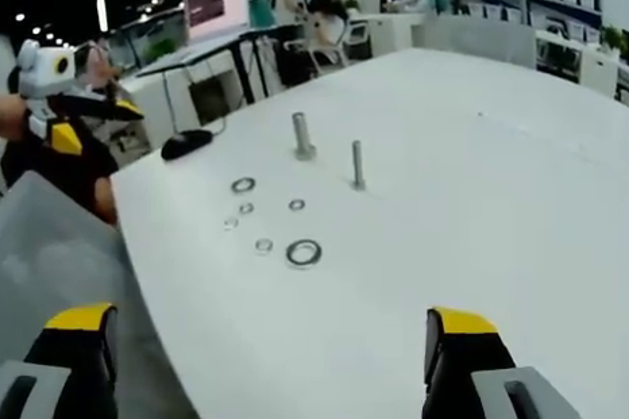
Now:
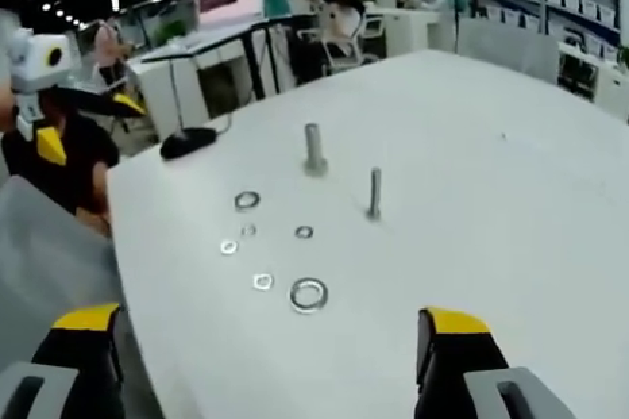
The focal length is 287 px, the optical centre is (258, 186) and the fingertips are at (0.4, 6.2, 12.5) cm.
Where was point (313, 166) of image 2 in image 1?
[303, 152]
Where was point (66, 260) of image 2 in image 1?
[79, 246]
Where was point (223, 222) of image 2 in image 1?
[222, 205]
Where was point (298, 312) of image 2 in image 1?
[295, 268]
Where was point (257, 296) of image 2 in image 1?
[256, 259]
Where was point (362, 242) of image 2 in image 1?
[351, 210]
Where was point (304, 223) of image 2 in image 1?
[296, 197]
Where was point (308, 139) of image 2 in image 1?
[296, 127]
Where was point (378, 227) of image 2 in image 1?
[365, 196]
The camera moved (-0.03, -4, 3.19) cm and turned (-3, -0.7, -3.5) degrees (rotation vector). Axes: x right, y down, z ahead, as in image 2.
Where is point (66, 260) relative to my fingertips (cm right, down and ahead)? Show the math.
Same point in image 1: (79, 246)
Lens distortion: too large to triangulate
Estimated depth ≈ 26.6 cm
Right of the camera ≈ -21.7 cm
Down from the camera ≈ 8.4 cm
Offset = (right, down, depth) - fingertips = (-21.7, 8.4, 26.6) - (0.4, 6.2, 12.5) = (-22.1, 2.2, 14.1) cm
If I closed now, would that point be between the fingertips? no
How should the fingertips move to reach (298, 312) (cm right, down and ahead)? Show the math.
Same point in image 1: (295, 268)
Lens distortion: too large to triangulate
Estimated depth ≈ 21.7 cm
Right of the camera ≈ 3.3 cm
Down from the camera ≈ 10.3 cm
Offset = (right, down, depth) - fingertips = (3.3, 10.3, 21.7) - (0.4, 6.2, 12.5) = (2.9, 4.1, 9.2) cm
If I closed now, would that point be between the fingertips? no
